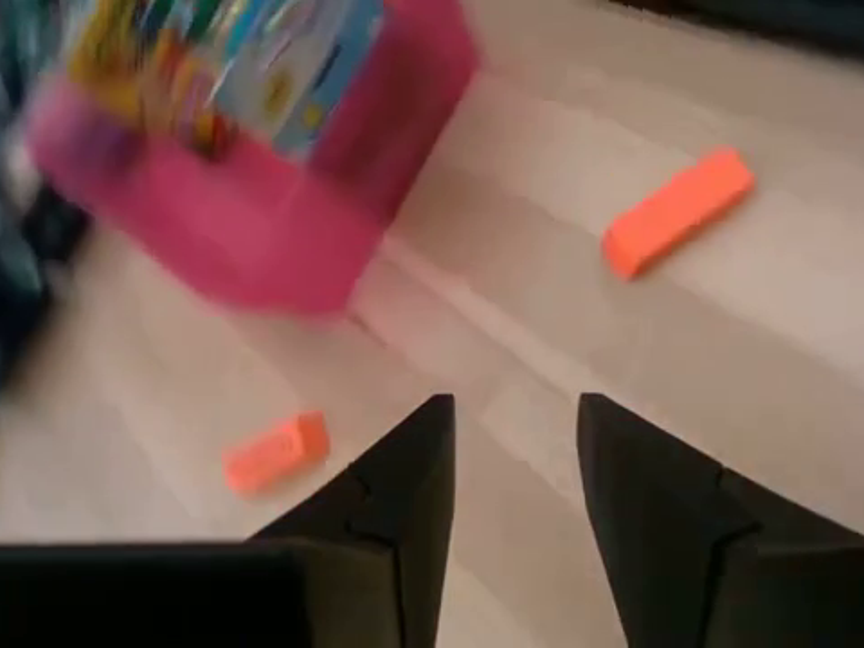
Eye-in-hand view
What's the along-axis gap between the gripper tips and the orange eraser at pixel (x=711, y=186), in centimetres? 12.1 cm
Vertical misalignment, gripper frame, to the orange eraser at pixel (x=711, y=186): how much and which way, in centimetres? up: 2.6 cm
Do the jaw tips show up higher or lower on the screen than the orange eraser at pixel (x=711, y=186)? lower
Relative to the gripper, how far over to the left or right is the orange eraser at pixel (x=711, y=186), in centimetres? right: 7.9 cm
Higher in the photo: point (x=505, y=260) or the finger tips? point (x=505, y=260)
